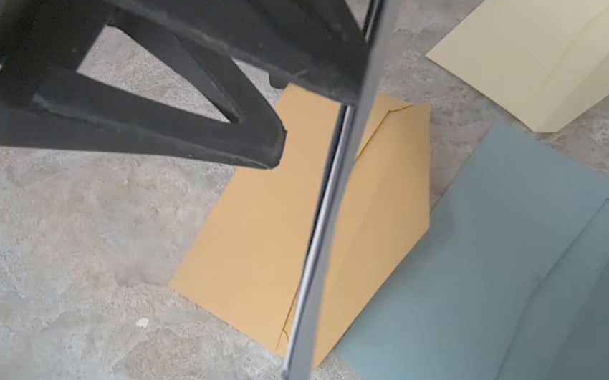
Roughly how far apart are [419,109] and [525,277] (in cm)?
14.5

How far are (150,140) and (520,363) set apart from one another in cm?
29.5

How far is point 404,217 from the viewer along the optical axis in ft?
1.236

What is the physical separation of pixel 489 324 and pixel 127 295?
0.261 metres

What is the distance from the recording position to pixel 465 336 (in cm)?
34.1

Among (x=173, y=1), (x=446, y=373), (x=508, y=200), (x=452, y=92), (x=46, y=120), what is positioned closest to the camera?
(x=173, y=1)

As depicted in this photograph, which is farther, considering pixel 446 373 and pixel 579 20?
pixel 579 20

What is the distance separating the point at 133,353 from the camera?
35.2 centimetres

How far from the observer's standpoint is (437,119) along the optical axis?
41.2 centimetres

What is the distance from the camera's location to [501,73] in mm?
424

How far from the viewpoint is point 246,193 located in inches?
15.55

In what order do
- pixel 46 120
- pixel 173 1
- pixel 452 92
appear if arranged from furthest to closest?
pixel 452 92, pixel 46 120, pixel 173 1

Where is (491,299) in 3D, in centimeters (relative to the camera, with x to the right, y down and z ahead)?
(12.7, 6.9, 35.0)

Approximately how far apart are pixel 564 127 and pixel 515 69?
0.204ft

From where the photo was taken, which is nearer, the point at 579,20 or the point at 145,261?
the point at 145,261

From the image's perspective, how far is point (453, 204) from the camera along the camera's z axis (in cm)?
37.9

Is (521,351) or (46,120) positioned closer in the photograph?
(46,120)

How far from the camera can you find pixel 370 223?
37.8cm

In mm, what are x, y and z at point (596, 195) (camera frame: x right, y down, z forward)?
(216, 2, 374)

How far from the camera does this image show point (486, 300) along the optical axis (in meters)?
0.350

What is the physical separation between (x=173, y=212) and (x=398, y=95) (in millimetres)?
215

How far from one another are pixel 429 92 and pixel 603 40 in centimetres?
16.0

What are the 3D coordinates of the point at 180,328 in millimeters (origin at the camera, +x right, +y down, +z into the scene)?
(-92, 92, 356)
